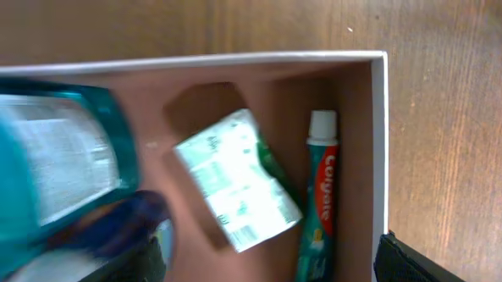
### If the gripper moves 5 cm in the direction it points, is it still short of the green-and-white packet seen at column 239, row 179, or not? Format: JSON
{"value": true}

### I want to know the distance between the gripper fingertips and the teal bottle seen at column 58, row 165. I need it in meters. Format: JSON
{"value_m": 0.108}

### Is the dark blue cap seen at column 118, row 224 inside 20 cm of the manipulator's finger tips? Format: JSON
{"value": true}

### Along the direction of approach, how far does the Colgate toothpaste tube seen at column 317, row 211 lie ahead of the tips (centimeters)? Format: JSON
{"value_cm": 8.5}

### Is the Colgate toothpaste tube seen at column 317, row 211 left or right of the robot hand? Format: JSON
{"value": "right"}

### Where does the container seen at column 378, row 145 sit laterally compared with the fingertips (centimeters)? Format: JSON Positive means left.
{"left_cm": -4.8}

